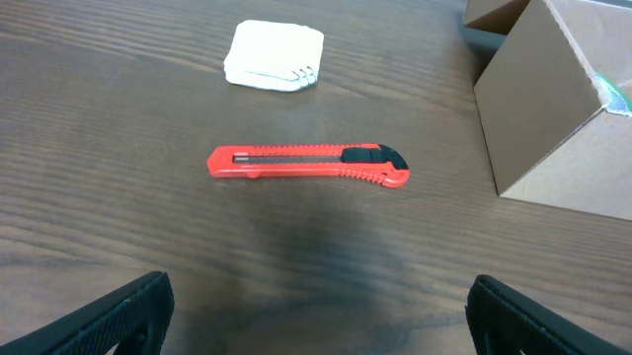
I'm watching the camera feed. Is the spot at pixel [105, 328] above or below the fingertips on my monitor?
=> Below
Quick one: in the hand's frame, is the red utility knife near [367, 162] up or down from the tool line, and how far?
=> Down: 2.3 cm
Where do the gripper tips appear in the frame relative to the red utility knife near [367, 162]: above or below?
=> Below
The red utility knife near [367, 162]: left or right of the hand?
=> Right
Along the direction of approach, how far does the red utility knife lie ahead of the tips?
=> 15.0 cm
